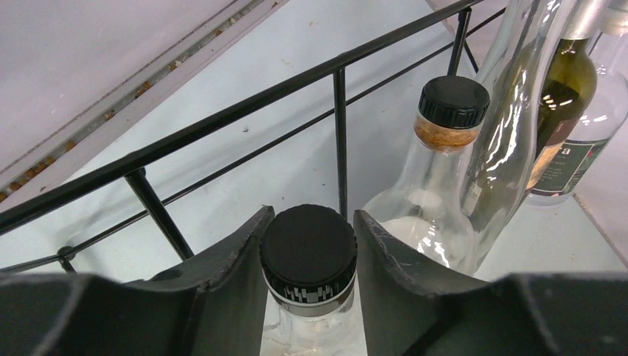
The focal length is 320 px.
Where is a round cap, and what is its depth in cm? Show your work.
Pixel: (454, 100)
Opposite edges: (421, 94), (486, 110)
Apparent size = √((486 - 421)² + (110 - 94)²) = 67 px
True size ≈ 2.7 cm
Distance = focal length · true size / apparent size = 320 · 2.7 / 67 = 12.9 cm
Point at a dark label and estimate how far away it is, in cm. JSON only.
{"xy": [578, 152], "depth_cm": 31.7}
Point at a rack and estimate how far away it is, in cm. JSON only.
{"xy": [125, 168], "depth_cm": 9.0}
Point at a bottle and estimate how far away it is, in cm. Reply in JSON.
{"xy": [415, 209], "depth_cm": 18.8}
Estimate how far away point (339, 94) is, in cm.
13.4
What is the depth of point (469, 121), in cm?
13.4
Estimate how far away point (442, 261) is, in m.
0.215
